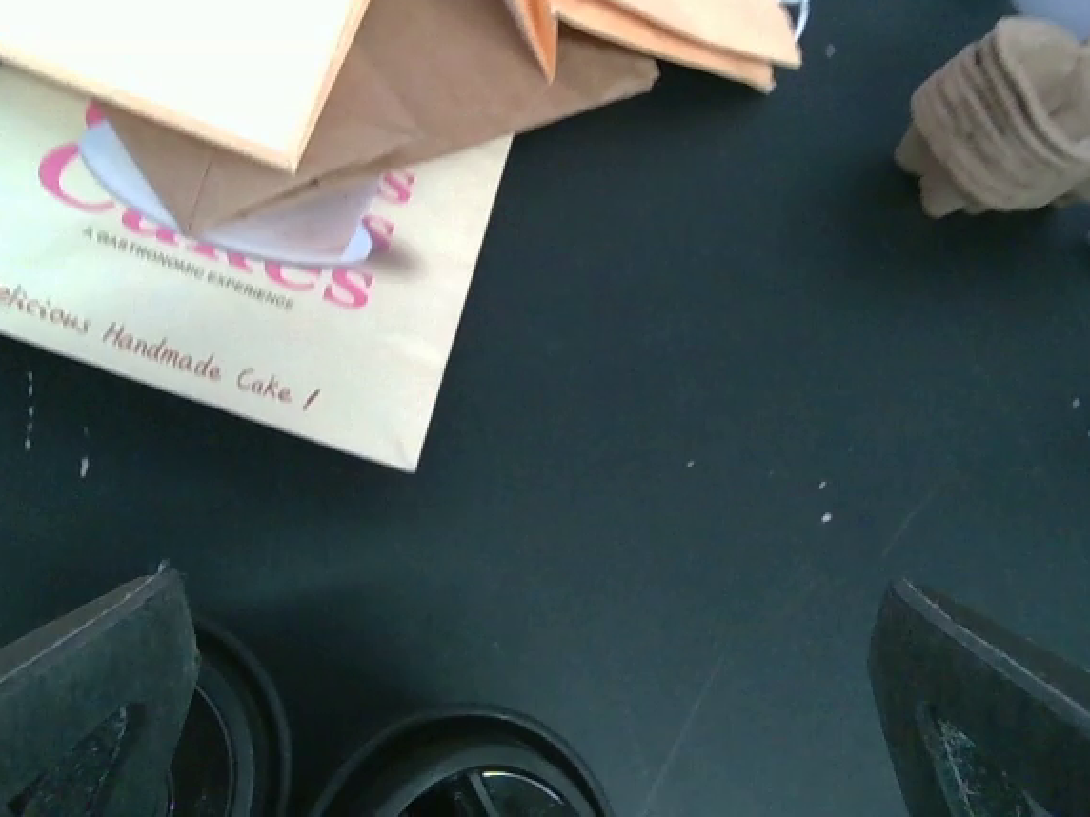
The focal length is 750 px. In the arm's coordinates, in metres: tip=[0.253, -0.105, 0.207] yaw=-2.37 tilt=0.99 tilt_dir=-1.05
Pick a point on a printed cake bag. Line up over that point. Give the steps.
Printed cake bag: at (242, 311)
Going straight down, the gripper lands at: (327, 713)
Offset right in the picture ≈ -0.055 m
Offset up in the picture ≈ 0.139 m
Picture right, in the arm's axes = (cos(yaw), sin(yaw)) = (cos(-2.37), sin(-2.37)) = (-0.717, -0.697)
Picture up, in the arm's axes = (-sin(yaw), cos(yaw)) = (0.697, -0.717)
Move = offset right × picture right + offset up × picture up = -0.055 × (-0.717, -0.697) + 0.139 × (0.697, -0.717) = (0.136, -0.061) m
Goal = tip + move = (0.253, -0.105) + (0.136, -0.061) = (0.389, -0.166) m
Length of the move = √(0.136² + (-0.061)²) = 0.149 m
Lined up already (within 0.02 m)? 0.149 ≥ 0.02, so no
